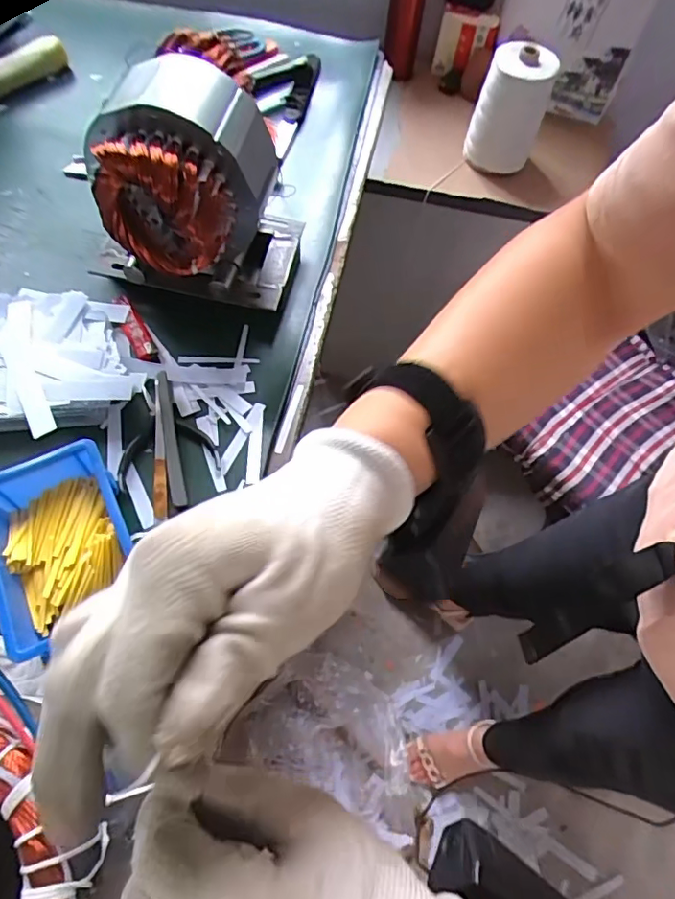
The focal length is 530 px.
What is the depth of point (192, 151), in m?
0.42
